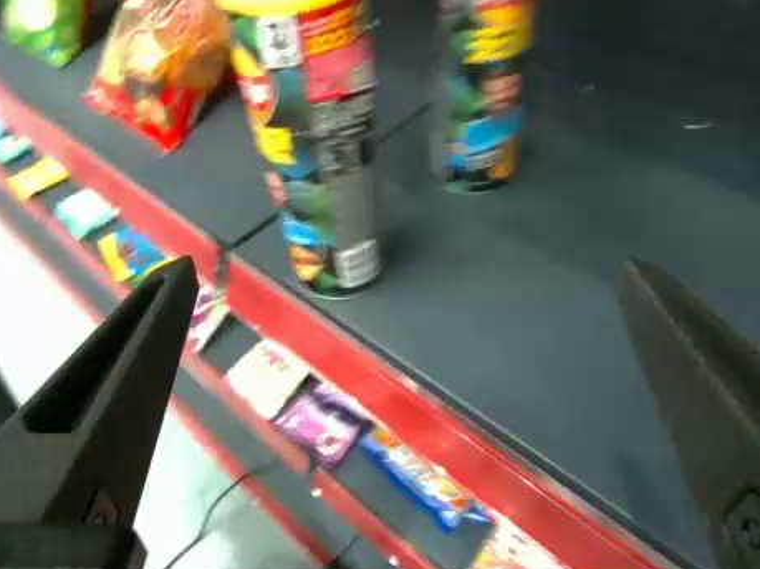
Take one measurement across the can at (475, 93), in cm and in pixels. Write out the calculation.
True size ≈ 5.9 cm
Edge pixels: (437, 91), (521, 96)
Size in the image = √((521 - 437)² + (96 - 91)²) = 84 px
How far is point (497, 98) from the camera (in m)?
0.37
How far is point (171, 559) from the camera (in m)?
1.22
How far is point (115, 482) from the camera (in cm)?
8.3
